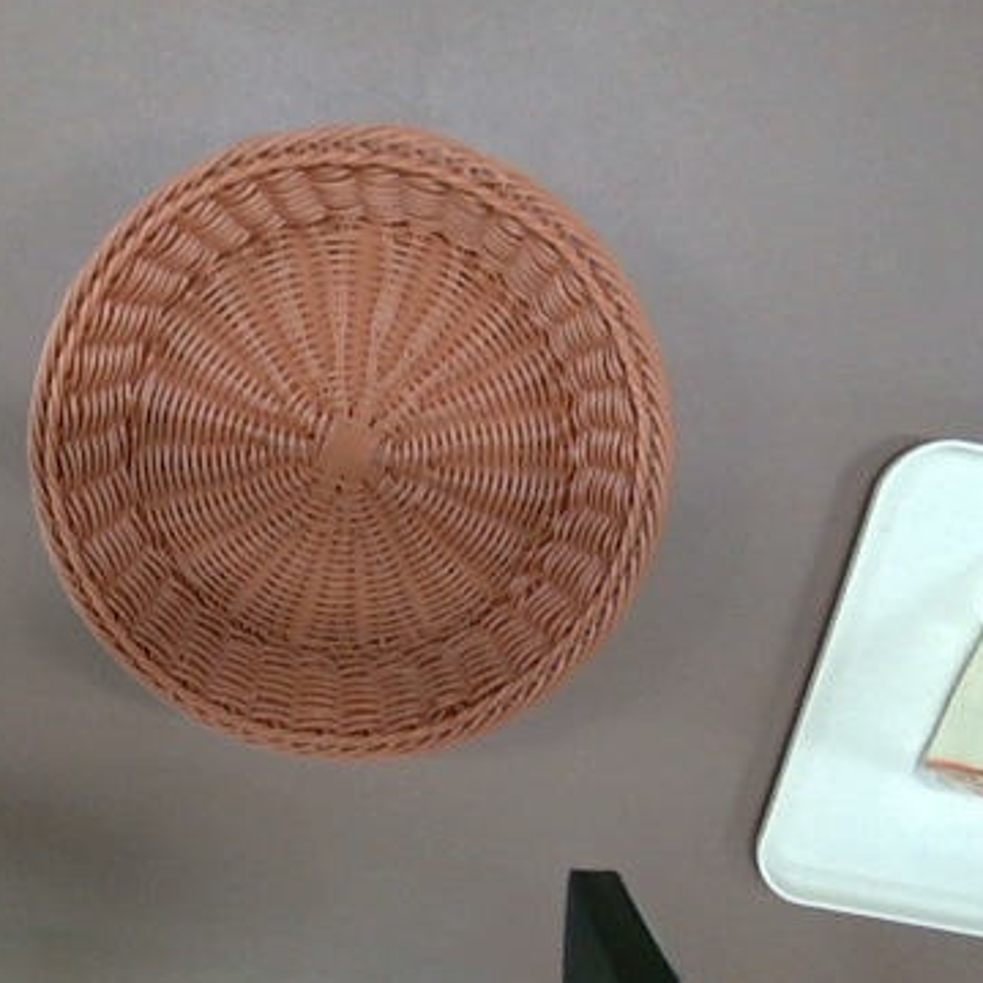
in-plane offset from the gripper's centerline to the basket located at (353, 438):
right: 2.1 cm, up: 4.5 cm
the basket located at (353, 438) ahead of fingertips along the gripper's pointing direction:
37.0 cm
